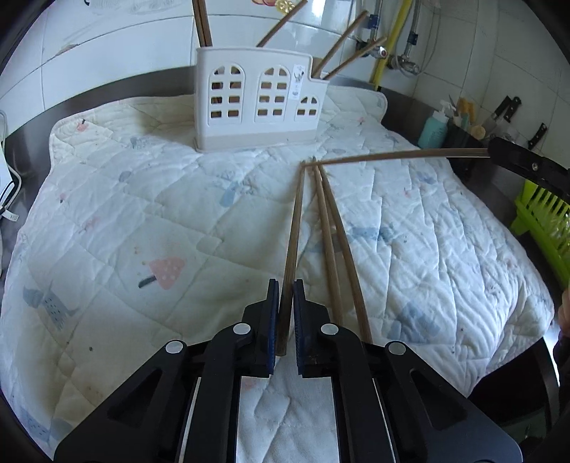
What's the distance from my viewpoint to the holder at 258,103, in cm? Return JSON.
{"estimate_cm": 24.9}
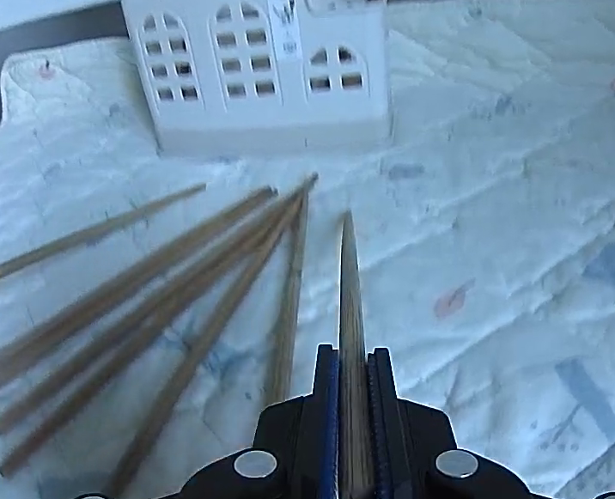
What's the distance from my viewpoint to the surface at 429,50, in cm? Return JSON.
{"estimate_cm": 45.1}
